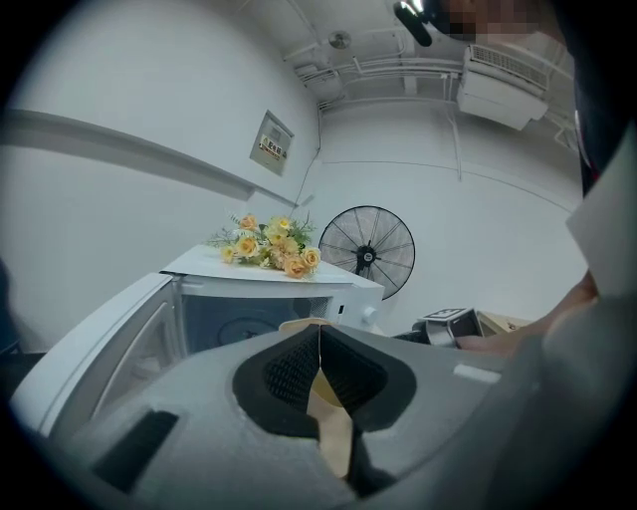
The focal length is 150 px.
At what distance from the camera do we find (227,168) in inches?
38.27

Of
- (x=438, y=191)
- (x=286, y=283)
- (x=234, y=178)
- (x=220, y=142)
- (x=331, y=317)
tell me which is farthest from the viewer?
(x=438, y=191)

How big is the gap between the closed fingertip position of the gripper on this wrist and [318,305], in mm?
266

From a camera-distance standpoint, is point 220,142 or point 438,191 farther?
point 438,191

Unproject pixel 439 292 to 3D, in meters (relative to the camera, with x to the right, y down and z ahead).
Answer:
(1.201, 0.396, 1.238)

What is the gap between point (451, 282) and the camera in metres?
1.19

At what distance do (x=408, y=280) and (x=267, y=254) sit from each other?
1505 millimetres

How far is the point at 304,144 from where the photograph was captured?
1.65m

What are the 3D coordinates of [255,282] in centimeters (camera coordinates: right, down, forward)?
(-9.8, 4.6, 22.0)

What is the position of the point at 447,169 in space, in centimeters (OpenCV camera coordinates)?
(137.6, -88.8, 119.6)

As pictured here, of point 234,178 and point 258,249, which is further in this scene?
point 234,178

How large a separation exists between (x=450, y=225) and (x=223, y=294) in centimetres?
180.1

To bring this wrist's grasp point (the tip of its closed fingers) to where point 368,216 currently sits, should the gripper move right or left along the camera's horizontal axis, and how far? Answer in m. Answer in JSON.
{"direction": "right", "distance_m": 0.384}

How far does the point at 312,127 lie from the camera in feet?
5.52

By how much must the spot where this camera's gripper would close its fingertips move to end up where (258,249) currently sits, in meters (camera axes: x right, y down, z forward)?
(-0.120, -0.059, 0.158)

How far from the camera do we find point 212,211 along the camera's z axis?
1.08m

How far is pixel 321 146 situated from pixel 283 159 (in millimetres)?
748

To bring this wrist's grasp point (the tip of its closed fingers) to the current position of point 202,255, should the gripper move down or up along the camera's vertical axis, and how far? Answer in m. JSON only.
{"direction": "up", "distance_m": 0.047}

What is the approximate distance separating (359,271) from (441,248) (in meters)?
0.88

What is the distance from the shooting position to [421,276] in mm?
1324

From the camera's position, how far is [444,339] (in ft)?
0.43

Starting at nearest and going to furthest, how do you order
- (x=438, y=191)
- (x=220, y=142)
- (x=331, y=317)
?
(x=331, y=317) → (x=220, y=142) → (x=438, y=191)

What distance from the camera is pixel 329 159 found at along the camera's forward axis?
1802 millimetres

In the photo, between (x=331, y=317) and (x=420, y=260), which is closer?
(x=331, y=317)

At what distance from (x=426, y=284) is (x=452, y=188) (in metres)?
1.03

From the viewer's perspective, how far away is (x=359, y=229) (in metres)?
1.17

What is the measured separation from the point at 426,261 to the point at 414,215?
18.89 inches
